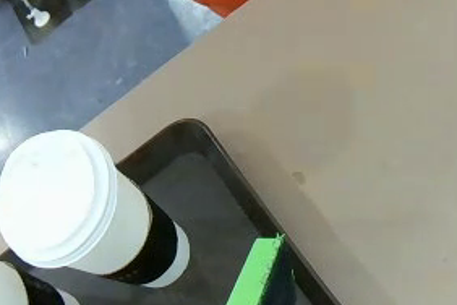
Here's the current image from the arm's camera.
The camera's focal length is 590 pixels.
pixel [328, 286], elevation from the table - 0.0 in
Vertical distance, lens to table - 18.3 in
